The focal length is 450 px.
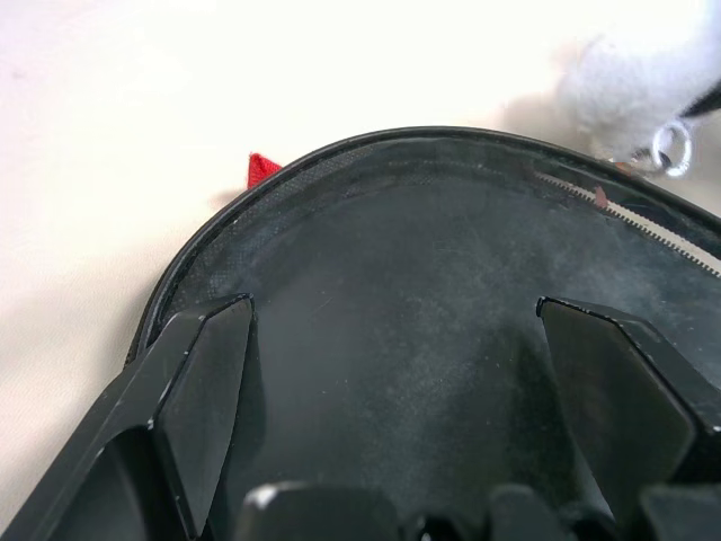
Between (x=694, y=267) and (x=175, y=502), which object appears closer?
(x=175, y=502)

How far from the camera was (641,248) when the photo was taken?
138mm

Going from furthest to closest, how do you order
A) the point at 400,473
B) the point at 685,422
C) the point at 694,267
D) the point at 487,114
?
1. the point at 487,114
2. the point at 694,267
3. the point at 400,473
4. the point at 685,422

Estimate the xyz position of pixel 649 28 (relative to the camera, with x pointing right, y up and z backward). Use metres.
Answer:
(0.095, 0.081, -0.145)

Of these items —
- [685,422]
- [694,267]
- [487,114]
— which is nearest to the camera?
[685,422]

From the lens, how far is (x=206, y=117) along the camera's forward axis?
0.169 metres

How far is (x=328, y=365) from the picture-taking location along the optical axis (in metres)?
0.102

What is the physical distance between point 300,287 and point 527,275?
0.064 meters

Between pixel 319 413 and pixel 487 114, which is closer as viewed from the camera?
pixel 319 413

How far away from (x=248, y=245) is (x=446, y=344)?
0.057m

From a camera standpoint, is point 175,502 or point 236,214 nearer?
point 175,502

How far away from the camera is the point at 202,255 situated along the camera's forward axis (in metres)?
0.110

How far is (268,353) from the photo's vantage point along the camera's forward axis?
102 millimetres

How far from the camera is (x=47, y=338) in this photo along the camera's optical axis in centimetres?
10.7

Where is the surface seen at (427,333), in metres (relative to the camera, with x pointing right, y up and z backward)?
(0.017, -0.015, -0.111)

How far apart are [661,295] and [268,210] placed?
0.117 metres

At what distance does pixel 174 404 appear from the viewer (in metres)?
0.060

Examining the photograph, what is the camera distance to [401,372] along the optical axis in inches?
4.10

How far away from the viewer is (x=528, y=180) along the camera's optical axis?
14.7cm

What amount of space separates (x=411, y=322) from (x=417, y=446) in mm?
30

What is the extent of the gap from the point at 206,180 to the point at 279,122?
4.0cm

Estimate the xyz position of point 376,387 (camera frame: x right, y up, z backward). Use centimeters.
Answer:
(0.4, -2.6, -10.1)

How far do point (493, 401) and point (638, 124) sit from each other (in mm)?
121
